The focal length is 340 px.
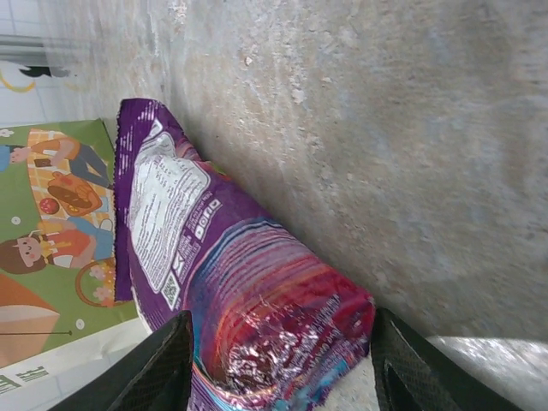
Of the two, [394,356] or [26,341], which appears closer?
[394,356]

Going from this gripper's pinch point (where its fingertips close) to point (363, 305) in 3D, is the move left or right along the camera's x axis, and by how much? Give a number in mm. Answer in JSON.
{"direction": "right", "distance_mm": 21}

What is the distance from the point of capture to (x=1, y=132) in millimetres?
292

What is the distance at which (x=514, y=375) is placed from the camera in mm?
69

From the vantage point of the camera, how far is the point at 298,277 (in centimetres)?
9.5

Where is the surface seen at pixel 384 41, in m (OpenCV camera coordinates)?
(0.025, -0.038, 0.076)

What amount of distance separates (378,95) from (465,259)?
0.140ft

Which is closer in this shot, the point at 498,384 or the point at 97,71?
the point at 498,384

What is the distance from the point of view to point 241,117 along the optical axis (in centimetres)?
13.2

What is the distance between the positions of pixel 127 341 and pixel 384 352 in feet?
0.971

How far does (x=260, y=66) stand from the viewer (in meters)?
0.114

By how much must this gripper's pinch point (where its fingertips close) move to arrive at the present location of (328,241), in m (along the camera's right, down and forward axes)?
(0.014, -0.024, 0.012)

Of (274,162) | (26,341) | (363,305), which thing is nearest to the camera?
(363,305)

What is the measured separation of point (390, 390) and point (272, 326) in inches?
1.30

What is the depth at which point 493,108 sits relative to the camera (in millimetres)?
62

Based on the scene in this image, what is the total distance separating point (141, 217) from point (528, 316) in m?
0.143

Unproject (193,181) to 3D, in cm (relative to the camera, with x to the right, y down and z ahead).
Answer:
(-3.3, -0.9, 13.1)

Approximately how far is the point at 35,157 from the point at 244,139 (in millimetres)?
243

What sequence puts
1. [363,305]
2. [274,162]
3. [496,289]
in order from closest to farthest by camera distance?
[496,289]
[363,305]
[274,162]

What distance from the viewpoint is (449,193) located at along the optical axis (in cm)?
7.2

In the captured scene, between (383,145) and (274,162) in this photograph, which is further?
(274,162)

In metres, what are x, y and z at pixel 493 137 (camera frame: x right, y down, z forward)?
(0.041, -0.013, 0.063)

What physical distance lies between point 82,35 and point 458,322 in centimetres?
40.3

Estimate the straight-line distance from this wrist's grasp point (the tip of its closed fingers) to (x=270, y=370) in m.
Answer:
0.013

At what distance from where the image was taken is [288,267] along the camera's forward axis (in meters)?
0.098

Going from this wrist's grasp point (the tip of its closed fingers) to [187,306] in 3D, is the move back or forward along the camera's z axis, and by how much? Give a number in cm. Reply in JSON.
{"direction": "forward", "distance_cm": 2.7}

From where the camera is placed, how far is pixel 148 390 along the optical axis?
6.5cm
